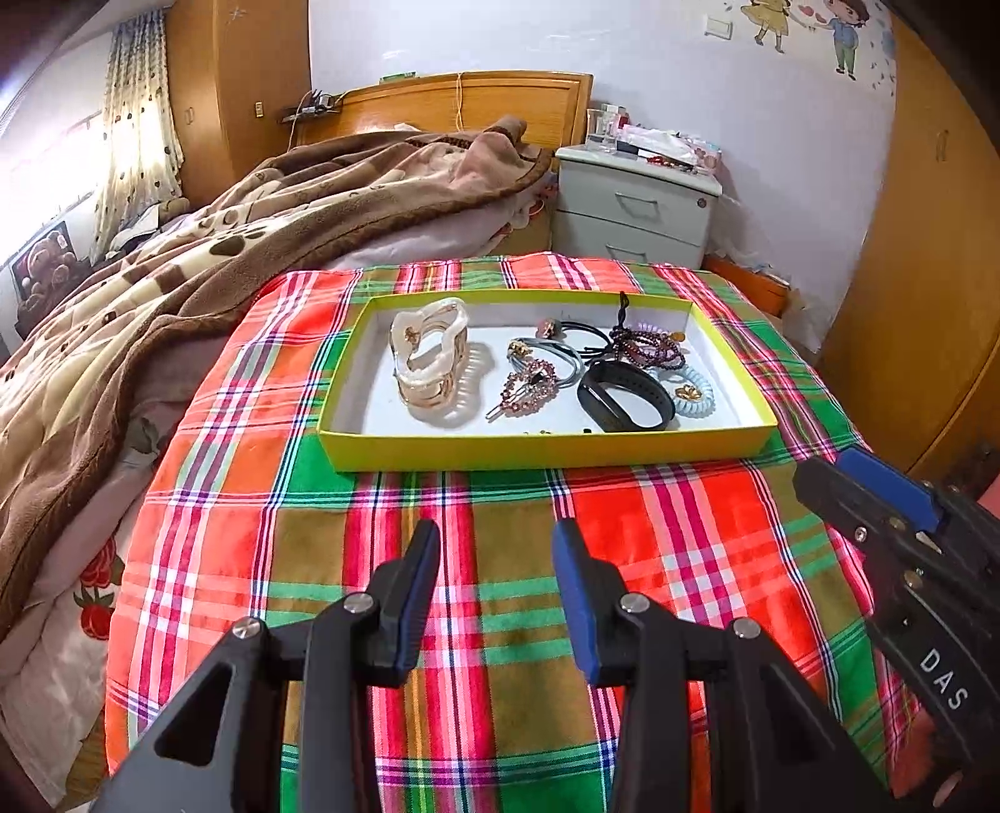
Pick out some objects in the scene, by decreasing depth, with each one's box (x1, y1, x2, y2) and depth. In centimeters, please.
1. gray nightstand: [553, 147, 722, 268], 77.1 cm
2. black hair tie: [536, 319, 612, 360], 28.6 cm
3. light blue coil hair tie: [661, 365, 715, 418], 26.7 cm
4. pink beaded hair clip: [486, 356, 558, 423], 24.3 cm
5. yellow shallow box: [318, 289, 776, 471], 23.5 cm
6. black fitness band: [577, 360, 676, 433], 23.2 cm
7. plaid tablecloth: [106, 254, 908, 813], 18.7 cm

